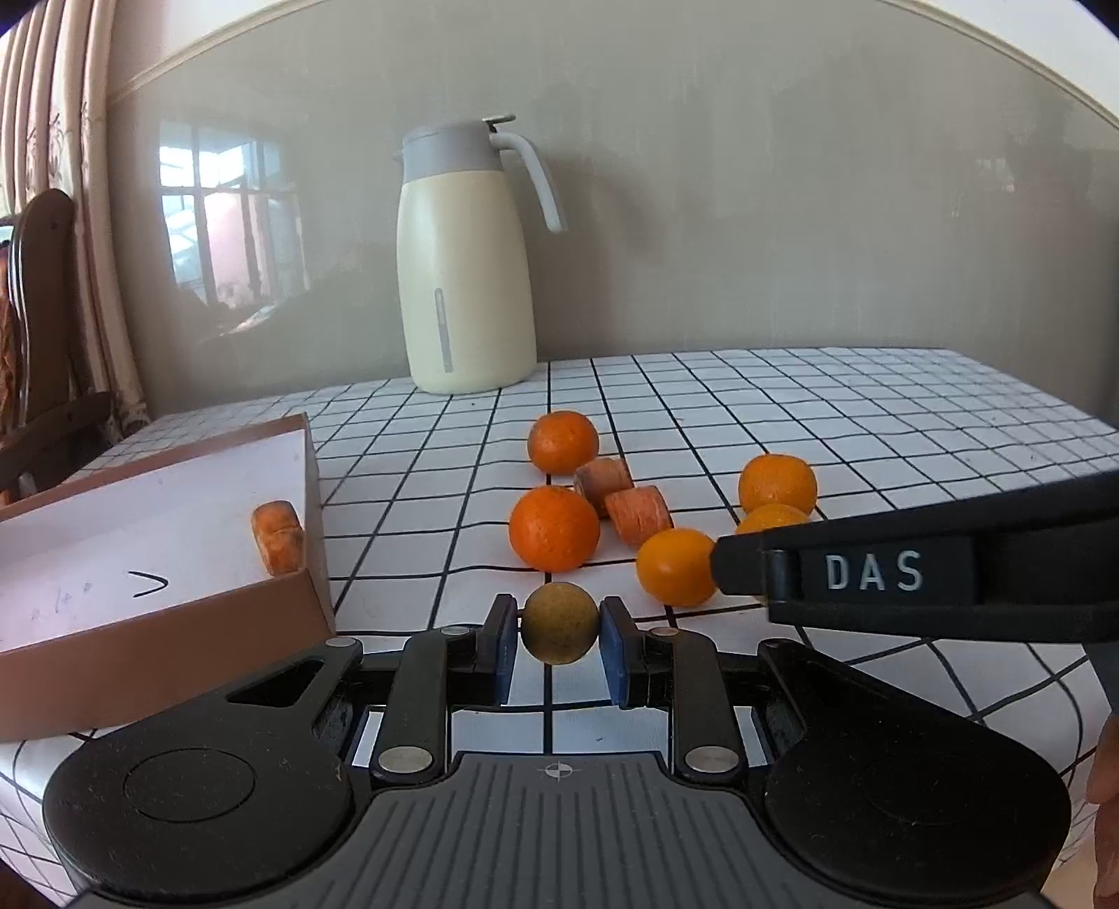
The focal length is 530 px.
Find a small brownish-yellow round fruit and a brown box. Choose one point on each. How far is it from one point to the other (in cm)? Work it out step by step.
Small brownish-yellow round fruit: at (561, 613), depth ≈ 13.9 cm
Brown box: at (138, 591), depth ≈ 21.8 cm
Difference in the image plane ≈ 23.7 cm
Depth difference = 21.8 - 13.9 = 7.9 cm
Distance = √(difference in the image plane² + depth difference²) = √(23.7² + 7.9²) = 25.0 cm
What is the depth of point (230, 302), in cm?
57.4
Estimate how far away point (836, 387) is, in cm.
43.6
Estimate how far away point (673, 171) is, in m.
0.522
